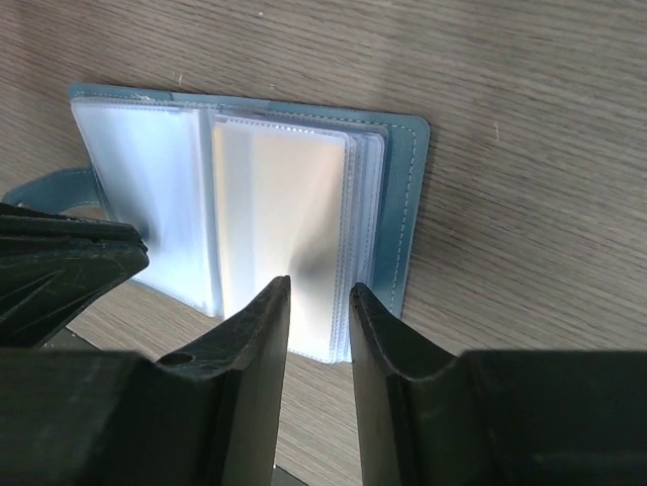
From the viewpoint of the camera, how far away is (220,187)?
0.514 ft

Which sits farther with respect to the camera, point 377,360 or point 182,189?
point 182,189

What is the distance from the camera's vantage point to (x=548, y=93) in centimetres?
10.9

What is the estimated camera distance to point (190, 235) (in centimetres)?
17.8

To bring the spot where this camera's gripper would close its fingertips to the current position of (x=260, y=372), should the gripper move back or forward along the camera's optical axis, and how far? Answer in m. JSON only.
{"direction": "back", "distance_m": 0.067}

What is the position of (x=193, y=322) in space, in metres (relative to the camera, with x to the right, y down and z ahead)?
(-0.071, 0.043, 0.214)

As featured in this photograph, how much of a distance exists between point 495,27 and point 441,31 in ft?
0.048

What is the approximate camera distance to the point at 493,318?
0.460ft

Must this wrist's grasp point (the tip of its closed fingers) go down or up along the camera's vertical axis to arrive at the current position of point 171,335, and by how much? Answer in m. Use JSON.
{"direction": "down", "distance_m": 0.036}

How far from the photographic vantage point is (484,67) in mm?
113

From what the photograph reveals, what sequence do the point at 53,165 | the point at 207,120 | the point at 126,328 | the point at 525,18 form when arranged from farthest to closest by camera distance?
the point at 126,328, the point at 53,165, the point at 207,120, the point at 525,18

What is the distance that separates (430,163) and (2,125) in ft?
0.774

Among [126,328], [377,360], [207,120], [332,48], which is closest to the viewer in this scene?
[377,360]

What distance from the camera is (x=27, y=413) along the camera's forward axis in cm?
3.1

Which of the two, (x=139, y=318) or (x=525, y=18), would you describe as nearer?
(x=525, y=18)

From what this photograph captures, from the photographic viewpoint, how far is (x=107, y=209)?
7.79 inches

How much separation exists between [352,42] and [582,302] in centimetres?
11.1

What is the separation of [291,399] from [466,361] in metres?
0.184

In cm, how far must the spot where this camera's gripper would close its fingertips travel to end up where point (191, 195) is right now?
6.8

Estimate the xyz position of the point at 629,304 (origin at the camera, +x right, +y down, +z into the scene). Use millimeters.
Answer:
(93, 19, 120)

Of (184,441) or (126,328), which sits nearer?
(184,441)

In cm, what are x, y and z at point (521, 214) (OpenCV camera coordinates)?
(6.1, -0.9, 12.3)

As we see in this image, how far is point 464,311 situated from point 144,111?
5.75 inches

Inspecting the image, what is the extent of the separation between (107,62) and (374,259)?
0.143 m

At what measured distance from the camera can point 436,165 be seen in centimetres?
12.9

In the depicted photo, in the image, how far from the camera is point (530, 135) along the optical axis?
0.114 metres

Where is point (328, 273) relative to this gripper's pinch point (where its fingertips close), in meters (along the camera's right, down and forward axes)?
(0.004, -0.006, 0.002)
